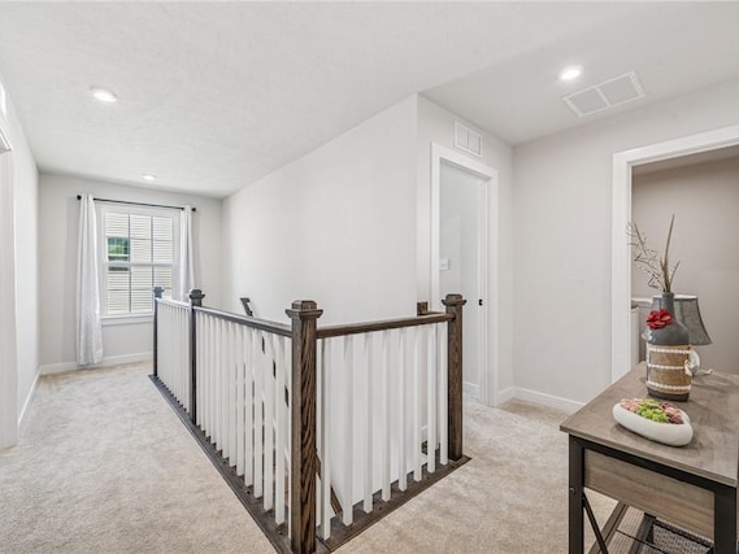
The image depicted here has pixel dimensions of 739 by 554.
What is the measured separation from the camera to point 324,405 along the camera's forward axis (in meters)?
1.67

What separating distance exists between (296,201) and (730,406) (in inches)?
144

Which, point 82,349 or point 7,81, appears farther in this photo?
point 82,349

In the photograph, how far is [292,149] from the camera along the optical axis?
3717mm

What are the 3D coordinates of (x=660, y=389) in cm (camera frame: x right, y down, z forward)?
(109, 42, 136)

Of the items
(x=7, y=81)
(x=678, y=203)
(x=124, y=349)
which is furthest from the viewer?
(x=124, y=349)

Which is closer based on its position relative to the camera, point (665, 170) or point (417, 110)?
point (417, 110)

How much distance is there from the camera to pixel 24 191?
3215 millimetres

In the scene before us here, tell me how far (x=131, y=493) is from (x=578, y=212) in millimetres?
3679

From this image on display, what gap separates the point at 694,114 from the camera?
2503mm

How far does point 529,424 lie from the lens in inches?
111

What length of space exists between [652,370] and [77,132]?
447cm

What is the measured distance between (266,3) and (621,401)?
2247 millimetres

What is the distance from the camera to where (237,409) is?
2.14 m

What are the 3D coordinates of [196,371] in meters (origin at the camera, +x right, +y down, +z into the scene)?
(-1.34, 0.73, 2.79)

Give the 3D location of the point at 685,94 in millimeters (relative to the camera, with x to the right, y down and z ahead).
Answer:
(2175, -1264, 2515)

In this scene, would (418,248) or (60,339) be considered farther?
(60,339)

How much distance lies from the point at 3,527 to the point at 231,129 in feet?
9.75

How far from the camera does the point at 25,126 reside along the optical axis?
10.1 ft

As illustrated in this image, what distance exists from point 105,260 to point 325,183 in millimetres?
3624

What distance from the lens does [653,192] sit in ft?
13.7

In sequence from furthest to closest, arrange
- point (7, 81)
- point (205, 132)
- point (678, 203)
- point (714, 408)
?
point (678, 203)
point (205, 132)
point (7, 81)
point (714, 408)

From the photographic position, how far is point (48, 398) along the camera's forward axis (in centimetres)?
350
